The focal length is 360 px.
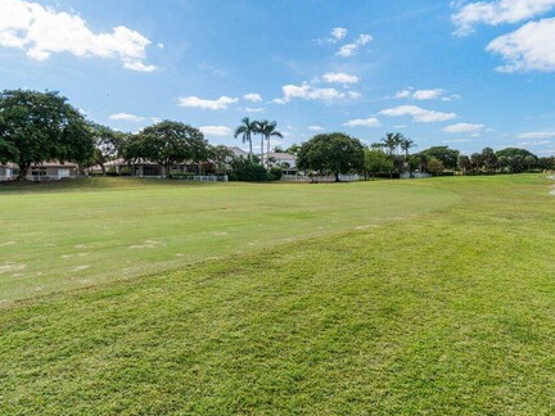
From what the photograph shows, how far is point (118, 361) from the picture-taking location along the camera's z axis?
315cm

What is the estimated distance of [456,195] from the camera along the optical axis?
85.2 feet

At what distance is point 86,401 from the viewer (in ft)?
8.72

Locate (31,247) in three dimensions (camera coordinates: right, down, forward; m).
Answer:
(-4.98, 0.77, 7.31)

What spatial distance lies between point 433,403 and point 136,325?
2.79 meters

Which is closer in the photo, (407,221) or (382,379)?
(382,379)

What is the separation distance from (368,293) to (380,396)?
2.11m

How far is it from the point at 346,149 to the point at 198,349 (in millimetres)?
64772

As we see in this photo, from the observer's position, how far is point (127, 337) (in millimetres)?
3557

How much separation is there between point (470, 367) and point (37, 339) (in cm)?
390

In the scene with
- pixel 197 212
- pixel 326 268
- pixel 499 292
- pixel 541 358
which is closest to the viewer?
pixel 541 358

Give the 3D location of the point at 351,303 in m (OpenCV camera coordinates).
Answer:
(0.90, 1.15, 4.51)

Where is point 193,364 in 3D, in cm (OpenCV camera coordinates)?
(-72, 131, 316)

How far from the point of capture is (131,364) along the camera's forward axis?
10.3 feet

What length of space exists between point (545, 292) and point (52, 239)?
9320 millimetres

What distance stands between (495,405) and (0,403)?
3515 millimetres

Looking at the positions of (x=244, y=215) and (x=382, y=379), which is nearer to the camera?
(x=382, y=379)

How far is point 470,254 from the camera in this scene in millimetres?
7041

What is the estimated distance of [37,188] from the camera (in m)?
40.5

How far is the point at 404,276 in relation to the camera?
5.61 m

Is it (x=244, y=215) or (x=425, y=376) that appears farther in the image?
(x=244, y=215)

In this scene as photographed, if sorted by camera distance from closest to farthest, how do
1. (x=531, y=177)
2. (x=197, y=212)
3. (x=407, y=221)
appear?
(x=407, y=221)
(x=197, y=212)
(x=531, y=177)

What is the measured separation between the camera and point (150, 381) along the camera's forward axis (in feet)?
9.53
